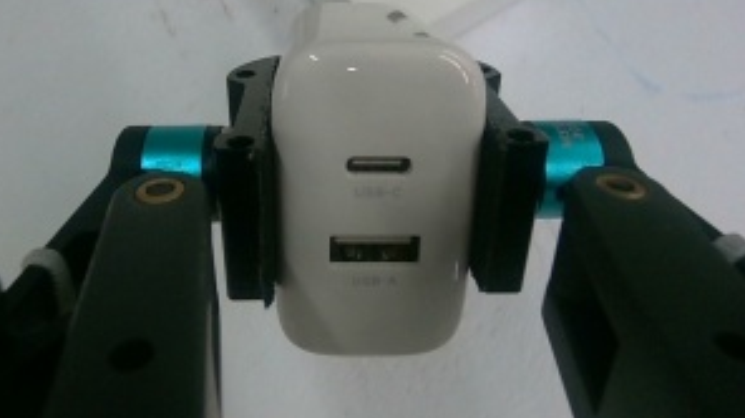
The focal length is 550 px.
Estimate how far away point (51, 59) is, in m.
0.203
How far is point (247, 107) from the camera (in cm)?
9.4
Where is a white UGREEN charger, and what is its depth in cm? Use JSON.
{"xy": [378, 89], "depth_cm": 8.3}
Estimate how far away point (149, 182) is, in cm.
7.8
